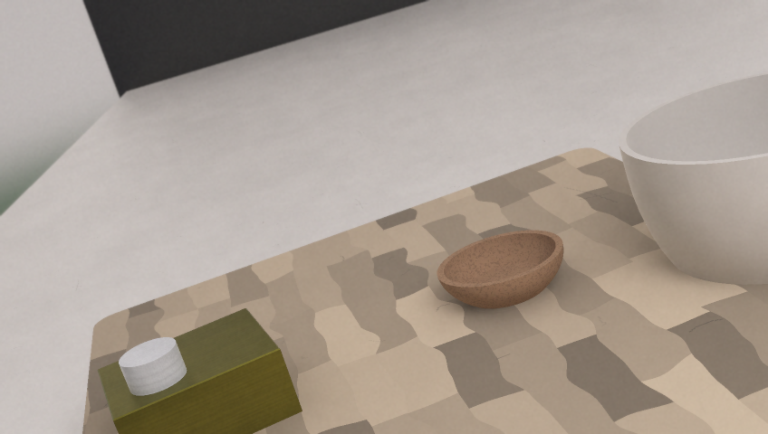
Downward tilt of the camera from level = 18°
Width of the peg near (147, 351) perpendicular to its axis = 2.3 centimetres
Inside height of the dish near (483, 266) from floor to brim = 1.2 centimetres
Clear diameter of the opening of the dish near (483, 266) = 4.9 centimetres
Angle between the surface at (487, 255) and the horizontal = 62°
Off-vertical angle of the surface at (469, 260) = 24°
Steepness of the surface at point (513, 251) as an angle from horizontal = 58°
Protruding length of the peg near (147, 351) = 1.2 centimetres
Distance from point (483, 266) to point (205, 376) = 14.3 centimetres
